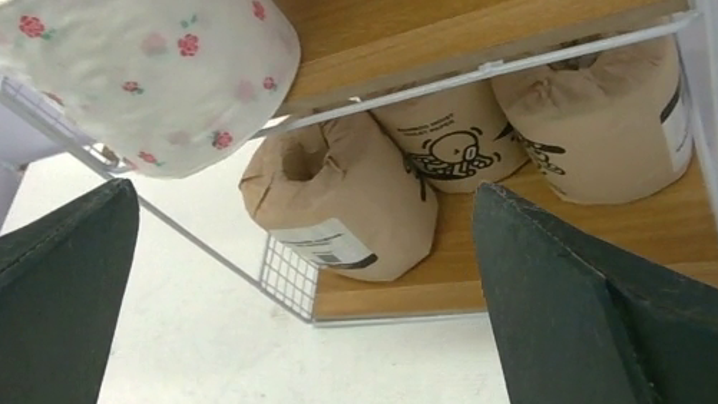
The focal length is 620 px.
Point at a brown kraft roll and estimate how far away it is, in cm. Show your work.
Pixel: (340, 199)
Opposite edges: (288, 245), (400, 152)
Size in pixels = sqrt((400 - 288)^2 + (245 - 152)^2) = 146 px
True size ≈ 10.2 cm
Depth = focal length * true size / size in pixels = 620 * 10.2 / 146 = 43.3 cm
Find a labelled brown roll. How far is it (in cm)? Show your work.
Pixel: (596, 112)
Opposite edges: (527, 147), (686, 110)
Size in pixels = sqrt((686 - 527)^2 + (147 - 110)^2) = 163 px
True size ≈ 9.4 cm
Depth = focal length * true size / size in pixels = 620 * 9.4 / 163 = 35.8 cm
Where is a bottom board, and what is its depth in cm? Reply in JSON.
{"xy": [661, 227], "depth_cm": 40.0}
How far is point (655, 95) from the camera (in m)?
0.35
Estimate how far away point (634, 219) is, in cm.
41.2
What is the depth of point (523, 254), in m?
0.12
